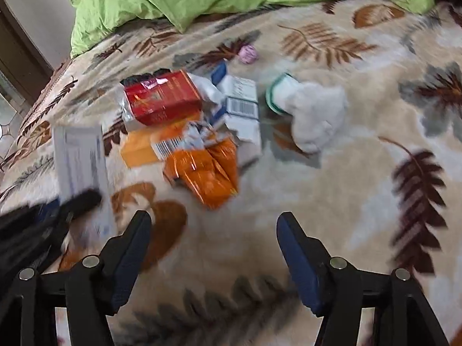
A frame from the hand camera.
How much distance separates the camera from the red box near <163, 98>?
Estimated at 24.9 centimetres.
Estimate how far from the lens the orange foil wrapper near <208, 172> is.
Approximately 18.4 centimetres.
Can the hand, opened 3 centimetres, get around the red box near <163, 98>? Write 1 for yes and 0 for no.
0
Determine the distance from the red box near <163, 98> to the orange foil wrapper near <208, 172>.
About 11.0 centimetres, straight-line.
